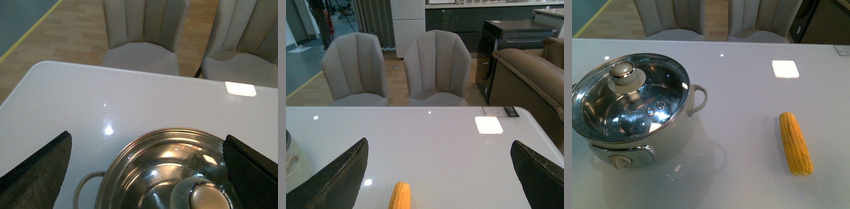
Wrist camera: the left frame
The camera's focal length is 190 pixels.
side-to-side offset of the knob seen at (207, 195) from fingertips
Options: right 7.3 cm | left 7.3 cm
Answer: right 7.3 cm
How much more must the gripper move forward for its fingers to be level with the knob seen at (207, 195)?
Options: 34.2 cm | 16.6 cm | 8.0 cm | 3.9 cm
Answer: 3.9 cm
